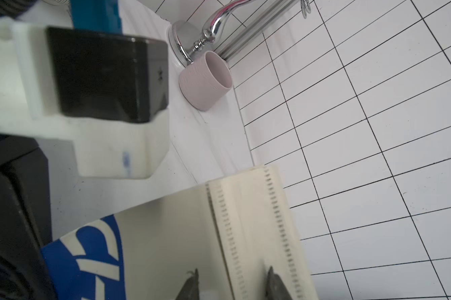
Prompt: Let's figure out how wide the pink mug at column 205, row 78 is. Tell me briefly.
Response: Measured across, the pink mug at column 205, row 78 comes to 4.9 in.

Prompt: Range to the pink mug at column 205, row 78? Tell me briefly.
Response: The pink mug at column 205, row 78 appears at a camera distance of 18.7 in.

